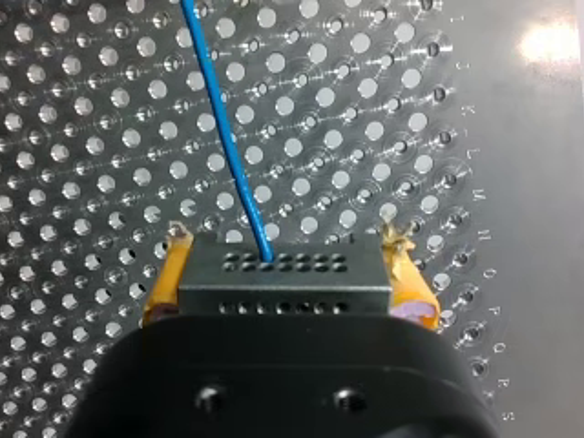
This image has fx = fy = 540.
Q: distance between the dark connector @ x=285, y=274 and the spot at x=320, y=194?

0.165 m

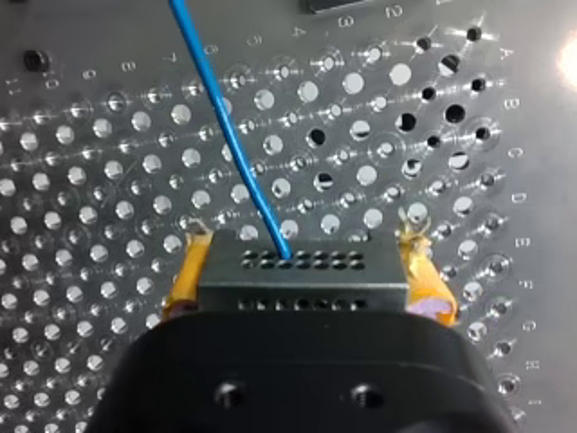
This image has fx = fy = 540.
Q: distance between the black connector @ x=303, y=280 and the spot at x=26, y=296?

0.240 m

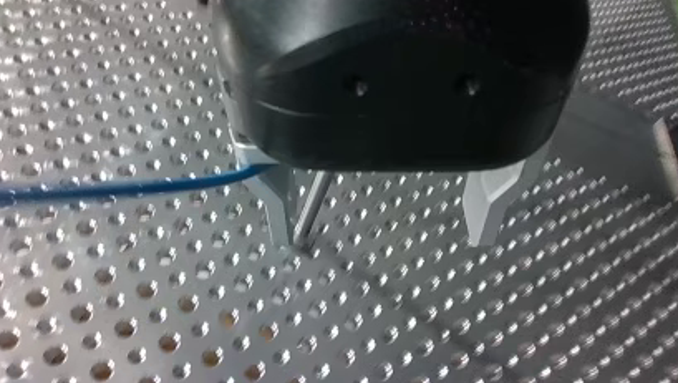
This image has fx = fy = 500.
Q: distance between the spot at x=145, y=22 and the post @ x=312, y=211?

0.199 m

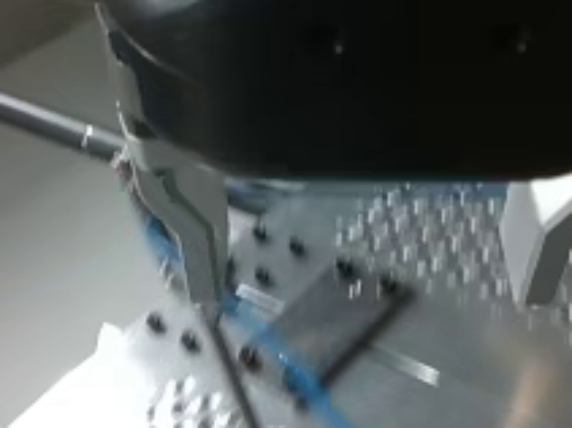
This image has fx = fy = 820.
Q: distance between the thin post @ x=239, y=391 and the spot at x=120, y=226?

1.523 m

